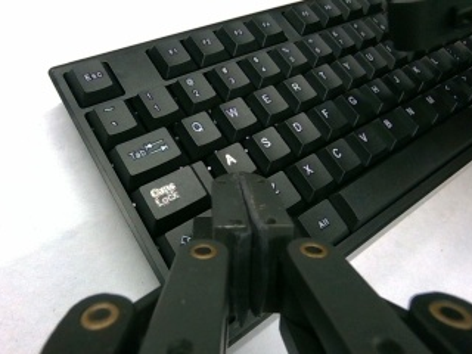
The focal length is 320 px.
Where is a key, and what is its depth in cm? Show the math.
Position in the image: (171, 198)
Opposite edges: (140, 215), (201, 185)
Size in the image = √((201 - 140)² + (215 - 185)²) = 68 px
Actual size ≈ 2.5 cm
Distance from the camera = focal length · actual size / size in the image = 320 · 2.5 / 68 = 11.8 cm
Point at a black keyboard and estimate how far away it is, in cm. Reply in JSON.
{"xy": [280, 93], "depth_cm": 15.6}
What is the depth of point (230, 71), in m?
0.149
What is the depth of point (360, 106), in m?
0.158
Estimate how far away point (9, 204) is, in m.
0.123
